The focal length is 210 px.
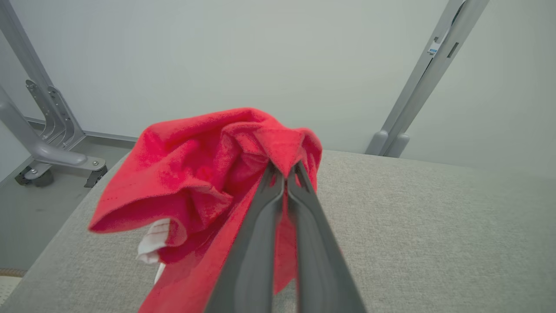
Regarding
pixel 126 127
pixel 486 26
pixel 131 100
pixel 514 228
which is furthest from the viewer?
pixel 126 127

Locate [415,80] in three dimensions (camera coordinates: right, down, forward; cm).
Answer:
(33.5, -17.0, 51.2)

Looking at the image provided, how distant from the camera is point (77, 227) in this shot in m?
0.213

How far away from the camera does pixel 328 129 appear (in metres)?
0.626

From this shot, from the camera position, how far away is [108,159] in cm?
71.5

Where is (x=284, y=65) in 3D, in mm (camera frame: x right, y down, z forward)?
(15, -202, 511)

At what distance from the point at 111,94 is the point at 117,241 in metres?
0.577

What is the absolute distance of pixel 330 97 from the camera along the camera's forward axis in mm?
555

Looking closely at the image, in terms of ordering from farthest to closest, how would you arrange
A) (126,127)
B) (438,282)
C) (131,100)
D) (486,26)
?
(126,127) → (131,100) → (486,26) → (438,282)

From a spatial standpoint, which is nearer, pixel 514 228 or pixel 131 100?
pixel 514 228

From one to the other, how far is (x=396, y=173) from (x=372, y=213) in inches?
4.05

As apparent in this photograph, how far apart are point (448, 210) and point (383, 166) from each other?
0.098 metres

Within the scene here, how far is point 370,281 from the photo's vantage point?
0.192 metres

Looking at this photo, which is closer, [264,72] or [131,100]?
[264,72]

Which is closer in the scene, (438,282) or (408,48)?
(438,282)

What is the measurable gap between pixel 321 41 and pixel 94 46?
56.1 cm

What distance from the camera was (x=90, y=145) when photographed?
0.742 m

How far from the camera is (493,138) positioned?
1.967 feet

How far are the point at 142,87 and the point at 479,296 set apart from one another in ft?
2.497

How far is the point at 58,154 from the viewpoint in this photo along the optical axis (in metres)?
0.614

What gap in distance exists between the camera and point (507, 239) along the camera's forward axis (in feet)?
0.797

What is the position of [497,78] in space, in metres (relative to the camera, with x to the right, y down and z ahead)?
(0.530, -0.171, 0.489)

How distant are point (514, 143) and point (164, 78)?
103.1cm
